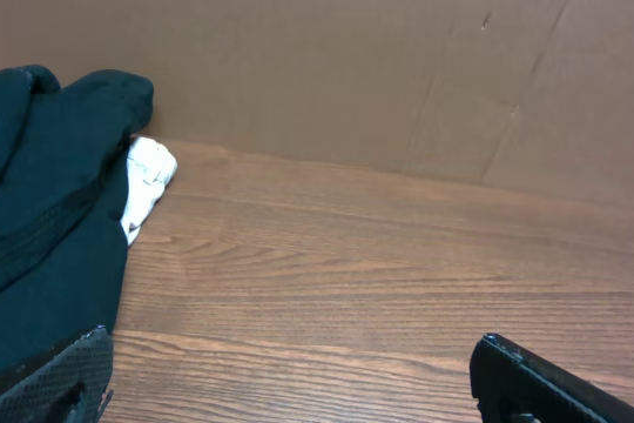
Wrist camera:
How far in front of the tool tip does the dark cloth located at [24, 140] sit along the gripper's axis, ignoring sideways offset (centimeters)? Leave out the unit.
25.9
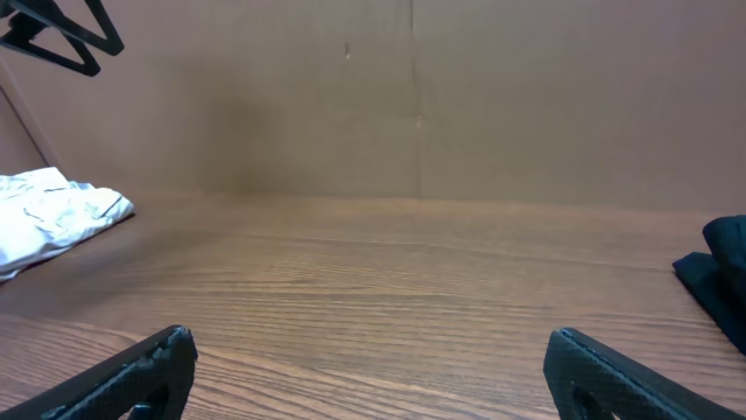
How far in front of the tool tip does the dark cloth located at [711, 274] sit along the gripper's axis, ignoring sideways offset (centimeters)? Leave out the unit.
23.7
